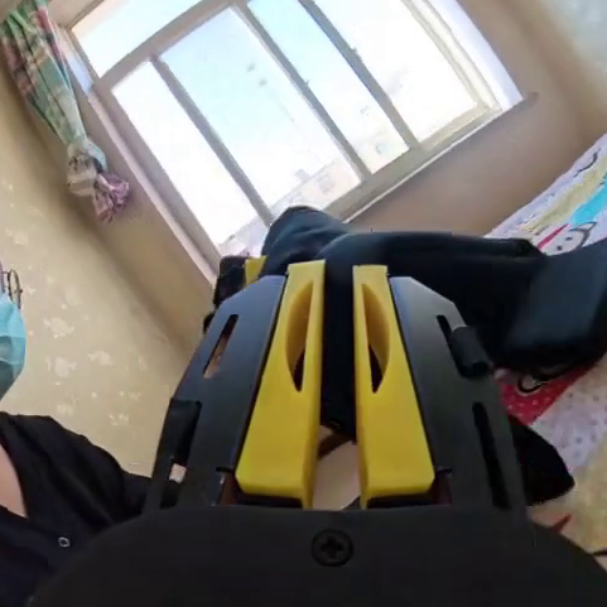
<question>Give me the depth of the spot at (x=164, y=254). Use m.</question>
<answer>About 1.620 metres.</answer>
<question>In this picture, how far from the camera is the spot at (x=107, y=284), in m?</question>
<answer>About 1.438 metres.</answer>
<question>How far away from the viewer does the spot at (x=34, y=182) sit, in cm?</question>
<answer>About 125.9 centimetres.</answer>
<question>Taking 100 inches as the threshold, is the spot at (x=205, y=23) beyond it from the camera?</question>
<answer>No.</answer>
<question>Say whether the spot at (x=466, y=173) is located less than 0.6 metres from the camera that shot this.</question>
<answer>No.</answer>
